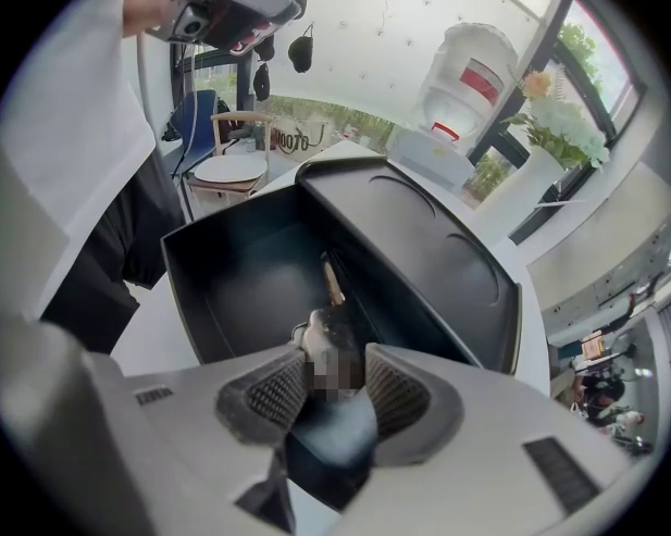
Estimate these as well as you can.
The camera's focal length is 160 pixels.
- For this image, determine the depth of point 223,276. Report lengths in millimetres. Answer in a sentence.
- The distance between the camera and point 223,276 comes out to 139 millimetres.
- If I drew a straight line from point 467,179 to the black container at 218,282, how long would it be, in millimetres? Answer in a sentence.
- The vector from point 467,179 to the black container at 218,282 has a length of 802 millimetres.
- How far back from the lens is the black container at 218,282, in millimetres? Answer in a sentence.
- The camera sees the black container at 218,282 at a depth of 136 millimetres.
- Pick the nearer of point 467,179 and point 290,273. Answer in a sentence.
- In the comparison between point 467,179 and point 290,273, the closer to the camera is point 290,273.
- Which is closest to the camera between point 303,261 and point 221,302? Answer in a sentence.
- Of point 303,261 and point 221,302, nearest the camera position is point 221,302.
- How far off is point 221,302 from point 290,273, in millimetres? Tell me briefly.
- As the crow flies, point 290,273 to point 221,302 is 71 millimetres.
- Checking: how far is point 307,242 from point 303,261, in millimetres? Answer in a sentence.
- A string stretched from point 307,242 to point 303,261 would measure 23 millimetres.
